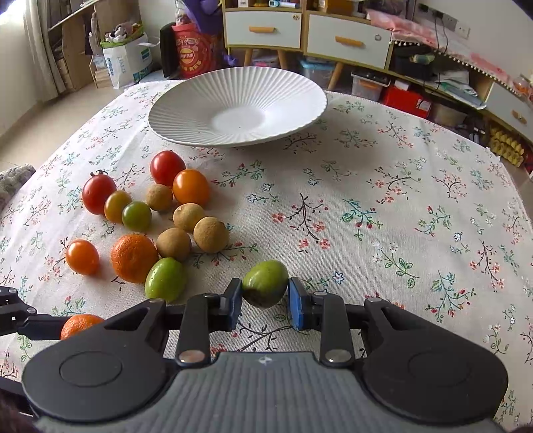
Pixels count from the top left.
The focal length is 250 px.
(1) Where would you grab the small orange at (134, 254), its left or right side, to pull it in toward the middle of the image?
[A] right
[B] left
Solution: [A]
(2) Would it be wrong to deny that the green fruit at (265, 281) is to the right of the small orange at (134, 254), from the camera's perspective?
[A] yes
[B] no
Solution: [A]
